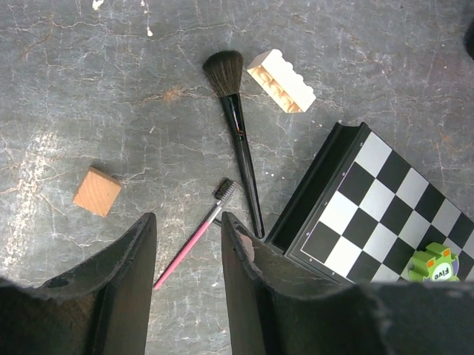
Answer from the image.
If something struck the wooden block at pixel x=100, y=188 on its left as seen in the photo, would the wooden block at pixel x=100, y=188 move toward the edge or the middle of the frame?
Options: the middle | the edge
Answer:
the middle
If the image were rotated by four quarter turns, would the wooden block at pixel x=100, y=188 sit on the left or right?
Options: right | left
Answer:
left
